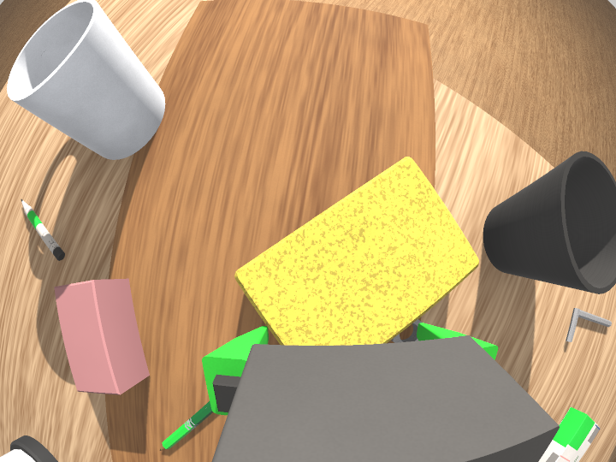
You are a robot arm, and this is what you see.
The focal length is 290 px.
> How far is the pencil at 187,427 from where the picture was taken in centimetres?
14.8
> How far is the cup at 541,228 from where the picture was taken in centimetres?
10.7
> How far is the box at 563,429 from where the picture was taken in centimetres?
14.4
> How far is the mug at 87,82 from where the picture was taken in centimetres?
10.2
